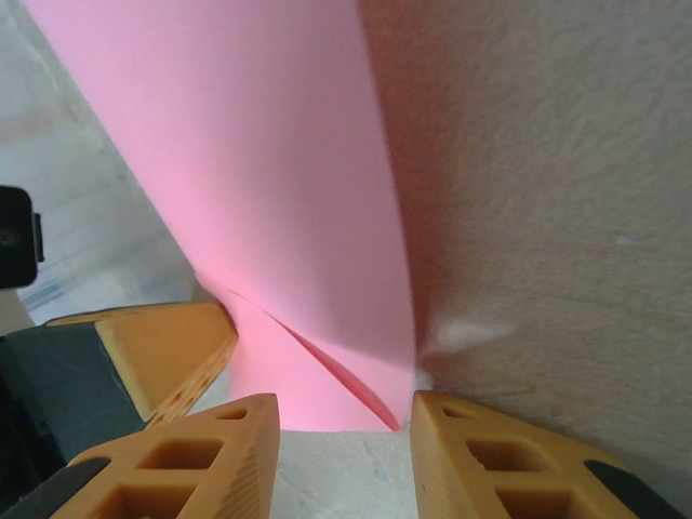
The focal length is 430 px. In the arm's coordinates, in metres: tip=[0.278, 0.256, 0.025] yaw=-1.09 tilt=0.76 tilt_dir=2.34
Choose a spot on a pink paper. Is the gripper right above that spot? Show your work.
Pink paper: at (236, 107)
Going straight down, the gripper lands at: (381, 376)
Gap right in the image ≈ -0.038 m
Gap up in the image ≈ 0.056 m
Image right, in the arm's axes = (cos(yaw), sin(yaw)) = (cos(-1.09), sin(-1.09)) = (0.462, -0.887)
Image up, in the arm's axes = (-sin(yaw), cos(yaw)) = (0.887, 0.462)
Move = gap right × image right + gap up × image up = -0.038 × (0.462, -0.887) + 0.056 × (0.887, 0.462) = (0.032, 0.060) m
New position = tip + move = (0.278, 0.256) + (0.032, 0.060) = (0.310, 0.316) m
Distance to move = √(0.032² + 0.060²) = 0.068 m
Lined up (within 0.02 m)? 0.068 ≥ 0.02, so no
